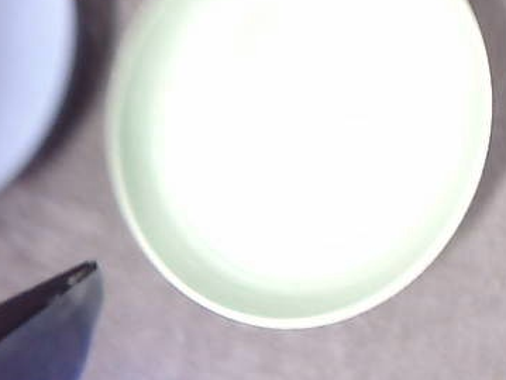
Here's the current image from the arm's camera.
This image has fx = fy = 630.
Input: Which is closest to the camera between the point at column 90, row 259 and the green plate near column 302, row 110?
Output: Closer: the green plate near column 302, row 110
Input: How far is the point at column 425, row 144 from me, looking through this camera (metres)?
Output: About 0.29 metres from the camera.
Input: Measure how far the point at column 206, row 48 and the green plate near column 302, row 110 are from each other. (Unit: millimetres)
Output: Roughly 70 millimetres in a straight line.
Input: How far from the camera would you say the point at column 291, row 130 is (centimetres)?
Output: Its depth is about 33 centimetres.
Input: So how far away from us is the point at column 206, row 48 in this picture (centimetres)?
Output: The camera is 35 centimetres from the point at column 206, row 48.
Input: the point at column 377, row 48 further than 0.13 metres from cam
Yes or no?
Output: yes
